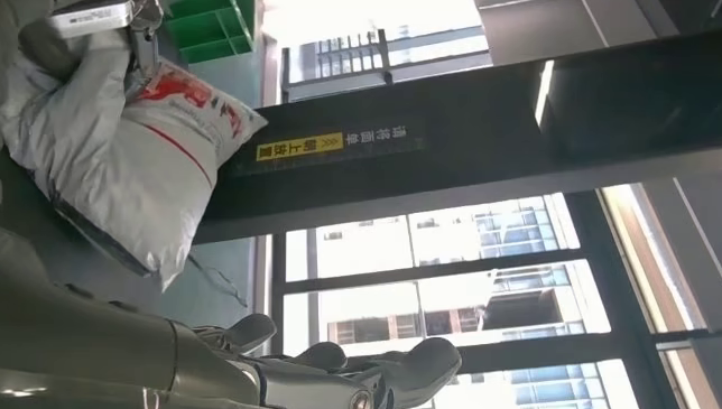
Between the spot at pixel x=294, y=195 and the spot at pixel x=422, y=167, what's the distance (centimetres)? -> 12.0 cm
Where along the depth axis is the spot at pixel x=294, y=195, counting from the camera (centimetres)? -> 45.1 cm
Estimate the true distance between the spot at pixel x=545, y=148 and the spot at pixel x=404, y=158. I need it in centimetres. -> 12.2 cm
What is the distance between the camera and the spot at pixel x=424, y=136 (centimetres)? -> 46.1 cm
